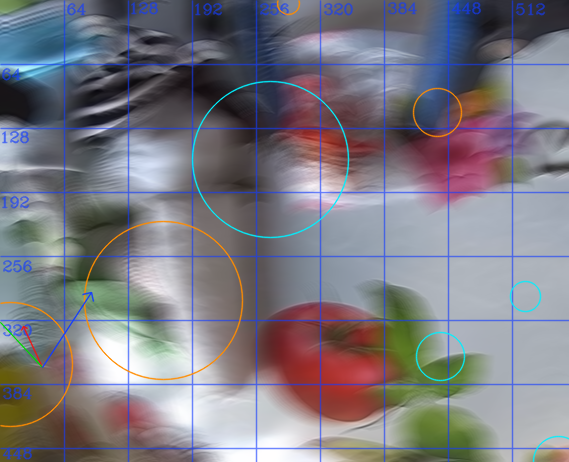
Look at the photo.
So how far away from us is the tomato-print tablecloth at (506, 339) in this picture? 139 mm
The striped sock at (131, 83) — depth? 159 mm
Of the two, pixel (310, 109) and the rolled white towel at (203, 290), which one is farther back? the rolled white towel at (203, 290)
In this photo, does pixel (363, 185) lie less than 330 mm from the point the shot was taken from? yep
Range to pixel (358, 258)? 163 mm
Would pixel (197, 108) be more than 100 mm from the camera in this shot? yep
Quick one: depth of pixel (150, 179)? 167 mm
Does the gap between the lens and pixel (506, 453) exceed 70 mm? yep
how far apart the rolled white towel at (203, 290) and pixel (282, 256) 41 mm
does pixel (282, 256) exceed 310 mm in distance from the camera nope
